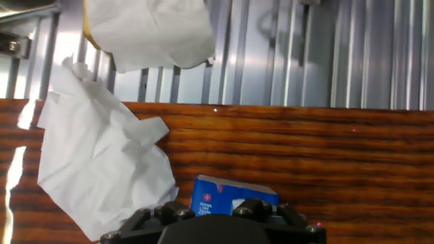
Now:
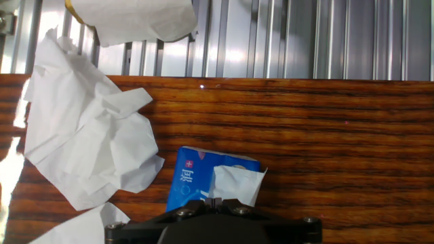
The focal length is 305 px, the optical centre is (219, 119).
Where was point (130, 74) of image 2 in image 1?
[146, 100]
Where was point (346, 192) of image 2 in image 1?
[363, 223]
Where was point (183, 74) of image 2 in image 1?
[199, 101]
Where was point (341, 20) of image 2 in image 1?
[359, 47]
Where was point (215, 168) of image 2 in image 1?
[233, 201]
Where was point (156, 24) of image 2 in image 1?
[175, 52]
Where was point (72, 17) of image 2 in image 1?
[89, 43]
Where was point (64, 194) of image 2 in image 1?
[77, 223]
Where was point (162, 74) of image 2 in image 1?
[178, 100]
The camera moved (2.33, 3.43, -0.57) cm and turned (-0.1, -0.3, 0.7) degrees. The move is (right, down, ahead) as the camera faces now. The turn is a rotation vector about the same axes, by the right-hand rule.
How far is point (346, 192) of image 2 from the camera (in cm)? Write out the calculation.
Same point in image 1: (363, 223)
Lens distortion: small
Without the rotation = (363, 223) rotated by (0.1, 0.3, -0.7) degrees = (366, 221)
Parallax in y = 221 − 192 = 29 px
Pixels from centre = 221 − 119 = 102 px
Depth = (focal length × move down − pixels from centre × move ahead) / parallax = (305 × 3.43 − 102 × (-0.57)) / 29 = (1046.15 − (-58.14)) / 29 = 1104.29 / 29 = 38.1 cm
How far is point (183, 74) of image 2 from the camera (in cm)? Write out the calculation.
Same point in image 1: (199, 101)
Lens distortion: small
Without the rotation = (199, 101) rotated by (0.1, 0.3, -0.7) degrees = (200, 101)
Parallax in y = 101 − 74 = 27 px
Pixels from centre = 101 − 119 = -18 px
Depth = (focal length × move down − pixels from centre × move ahead) / parallax = (305 × 3.43 − (-18) × (-0.57)) / 27 = (1046.15 − 10.26) / 27 = 1035.89 / 27 = 38.4 cm
